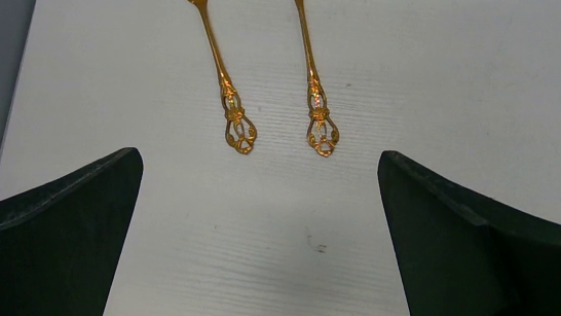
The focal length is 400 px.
Q: How long is a straight line from the fingertips to the gold fork at (207, 35)?
A: ~0.217 metres
Q: From the wrist camera, does the gold spoon at (301, 13) show up left or right of the gripper?
A: Right
Q: how far till the fingertips are even with the gold spoon at (301, 13)
A: ~0.195 metres
